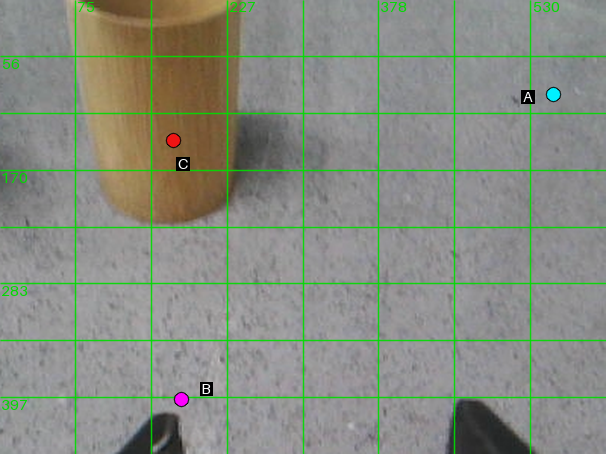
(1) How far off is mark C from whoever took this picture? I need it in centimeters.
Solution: 38.5cm.
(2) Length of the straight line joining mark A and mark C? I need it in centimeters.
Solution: 30.7cm.
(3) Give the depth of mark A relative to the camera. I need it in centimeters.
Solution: 55.3cm.
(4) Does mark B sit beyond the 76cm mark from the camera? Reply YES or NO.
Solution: NO.
